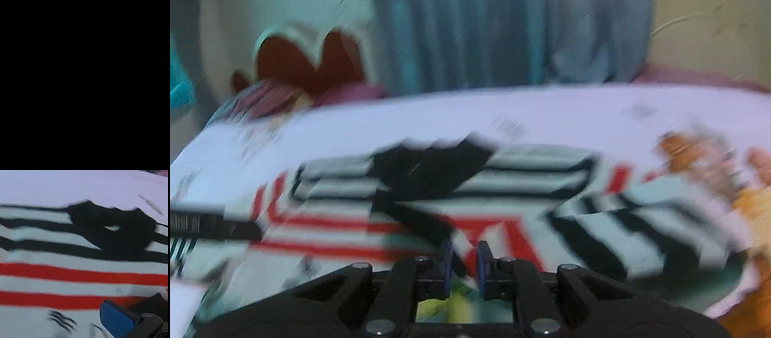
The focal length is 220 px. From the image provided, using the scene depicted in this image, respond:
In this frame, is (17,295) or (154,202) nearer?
(17,295)

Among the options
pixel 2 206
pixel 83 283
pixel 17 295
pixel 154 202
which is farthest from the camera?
pixel 154 202

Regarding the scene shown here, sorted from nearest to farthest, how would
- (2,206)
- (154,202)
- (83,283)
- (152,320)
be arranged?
(152,320), (83,283), (2,206), (154,202)

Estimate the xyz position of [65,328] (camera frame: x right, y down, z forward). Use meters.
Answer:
(-0.016, 0.073, 0.210)

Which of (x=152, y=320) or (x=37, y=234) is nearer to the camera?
(x=152, y=320)

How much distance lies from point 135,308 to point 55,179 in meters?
0.271

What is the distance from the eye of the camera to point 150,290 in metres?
0.275

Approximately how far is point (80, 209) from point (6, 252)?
14.7 centimetres

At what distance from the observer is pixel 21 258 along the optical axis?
249 millimetres

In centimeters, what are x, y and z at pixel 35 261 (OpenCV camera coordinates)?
(-5.6, 0.8, 25.3)

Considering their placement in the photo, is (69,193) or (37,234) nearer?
(37,234)

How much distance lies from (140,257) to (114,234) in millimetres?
52

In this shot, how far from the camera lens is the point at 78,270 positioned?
0.264 metres

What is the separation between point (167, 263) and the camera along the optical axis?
31.8 centimetres

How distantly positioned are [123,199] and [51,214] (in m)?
0.159

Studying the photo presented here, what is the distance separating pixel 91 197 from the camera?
384mm

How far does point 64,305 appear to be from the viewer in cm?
22.7

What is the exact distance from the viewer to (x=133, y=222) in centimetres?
36.5

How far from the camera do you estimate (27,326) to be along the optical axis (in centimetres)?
19.8

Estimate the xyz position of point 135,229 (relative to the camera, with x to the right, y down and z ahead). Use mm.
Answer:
(86, -39, 354)

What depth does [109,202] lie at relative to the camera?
39.0 cm

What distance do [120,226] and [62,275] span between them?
0.465 feet

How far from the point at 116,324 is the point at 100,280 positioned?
139mm
